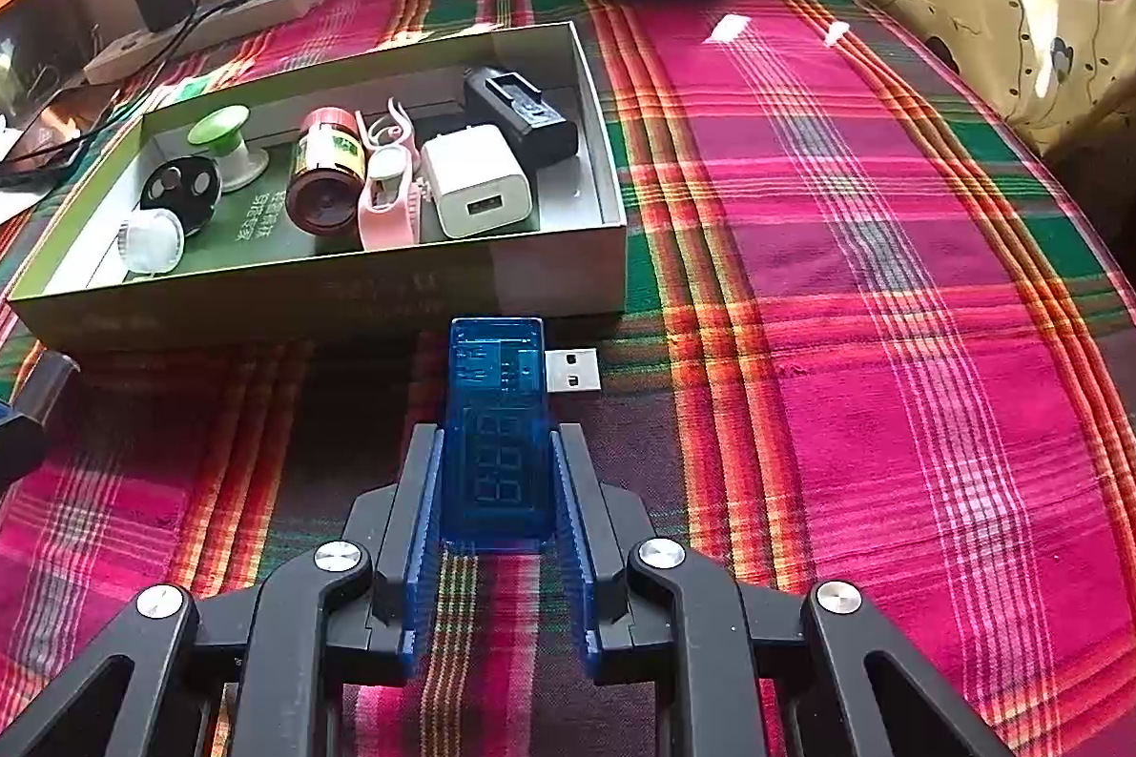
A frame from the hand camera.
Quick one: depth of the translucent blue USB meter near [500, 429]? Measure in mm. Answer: 122 mm.
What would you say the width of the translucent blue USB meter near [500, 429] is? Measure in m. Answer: 0.022 m.
